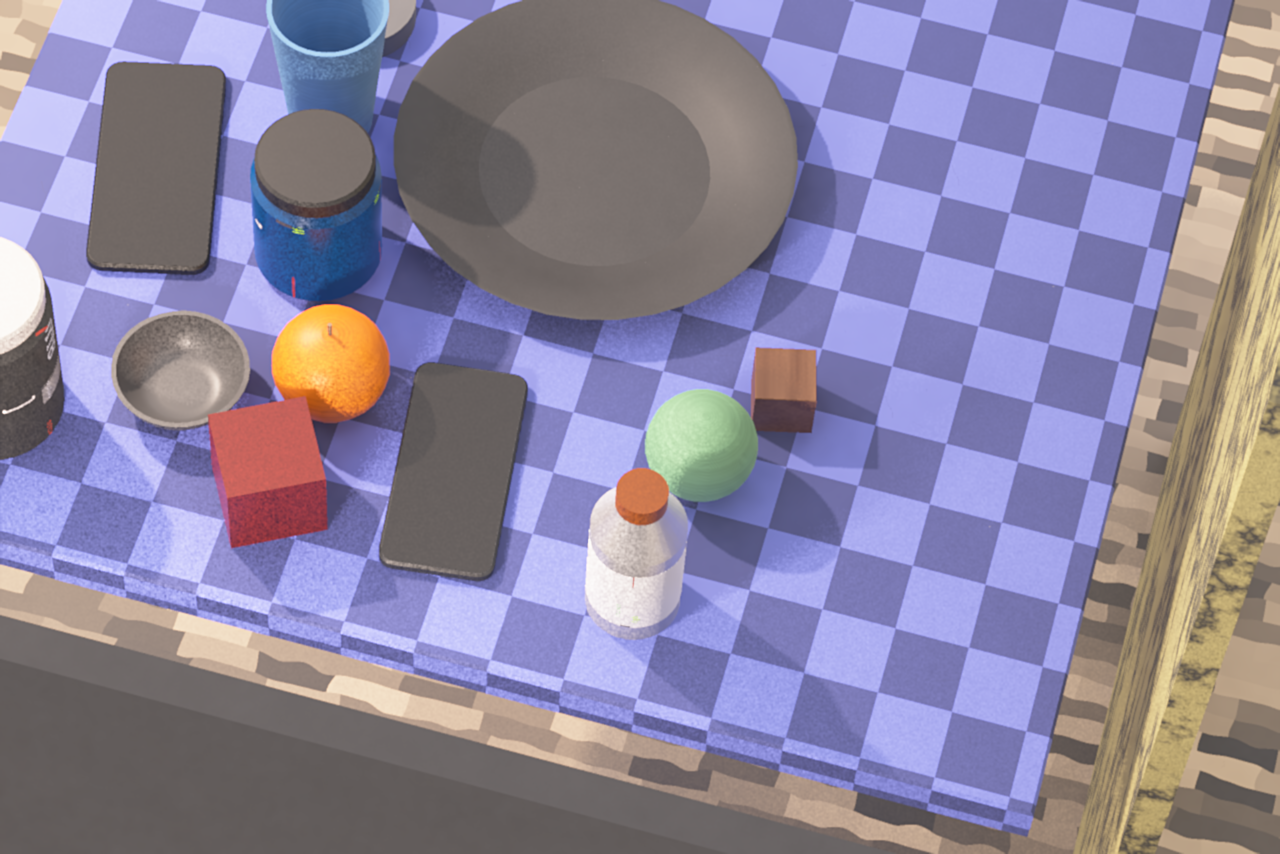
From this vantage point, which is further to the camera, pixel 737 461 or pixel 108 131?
pixel 108 131

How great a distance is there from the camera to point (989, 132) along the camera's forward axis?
257.8 centimetres

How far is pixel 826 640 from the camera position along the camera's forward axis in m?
2.38

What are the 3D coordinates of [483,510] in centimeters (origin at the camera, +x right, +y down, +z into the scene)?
(-9.2, 4.9, 240.4)

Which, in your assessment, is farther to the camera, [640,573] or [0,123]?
[0,123]

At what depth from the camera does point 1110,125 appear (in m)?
2.58

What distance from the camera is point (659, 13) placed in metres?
2.59

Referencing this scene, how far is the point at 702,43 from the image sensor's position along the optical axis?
2579 mm

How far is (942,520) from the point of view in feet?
7.96

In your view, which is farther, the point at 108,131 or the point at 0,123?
the point at 0,123

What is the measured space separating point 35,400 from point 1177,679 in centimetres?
69.5

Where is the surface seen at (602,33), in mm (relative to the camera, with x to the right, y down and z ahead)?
(-24, -250, 2587)

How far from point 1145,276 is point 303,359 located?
1.741 ft

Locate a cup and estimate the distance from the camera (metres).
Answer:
[329, 53], 2.445 metres

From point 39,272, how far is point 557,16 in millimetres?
420

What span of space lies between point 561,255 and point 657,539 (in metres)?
0.28

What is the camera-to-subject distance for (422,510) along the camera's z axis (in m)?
2.40

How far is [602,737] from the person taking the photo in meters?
3.22

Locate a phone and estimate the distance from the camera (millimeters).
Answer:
[453, 472], 2417 millimeters
